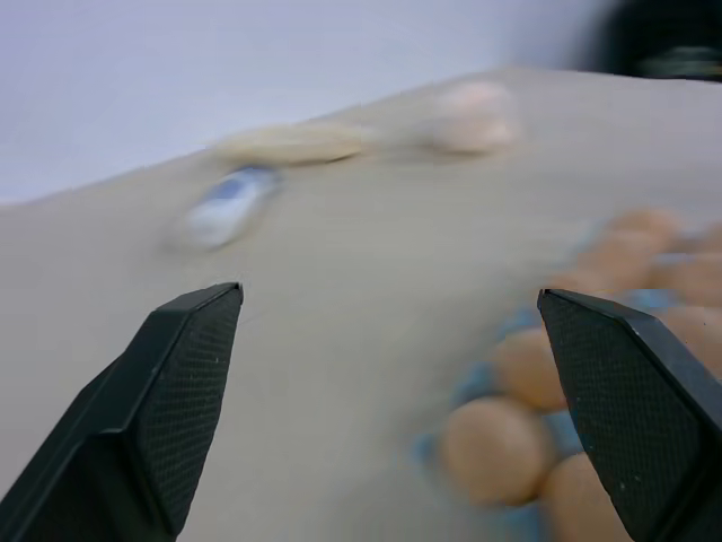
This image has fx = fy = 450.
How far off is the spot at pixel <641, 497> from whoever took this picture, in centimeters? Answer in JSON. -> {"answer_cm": 6.7}
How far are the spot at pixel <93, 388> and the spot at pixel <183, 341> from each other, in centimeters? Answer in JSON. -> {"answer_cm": 1.4}
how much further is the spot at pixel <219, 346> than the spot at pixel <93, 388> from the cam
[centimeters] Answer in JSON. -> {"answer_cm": 2.7}
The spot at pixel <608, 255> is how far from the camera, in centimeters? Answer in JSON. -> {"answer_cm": 24.0}
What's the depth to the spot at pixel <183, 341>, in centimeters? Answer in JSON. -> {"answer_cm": 7.1}
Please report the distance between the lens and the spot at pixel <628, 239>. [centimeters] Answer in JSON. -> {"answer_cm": 26.0}
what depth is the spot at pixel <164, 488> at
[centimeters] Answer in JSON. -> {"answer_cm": 6.4}
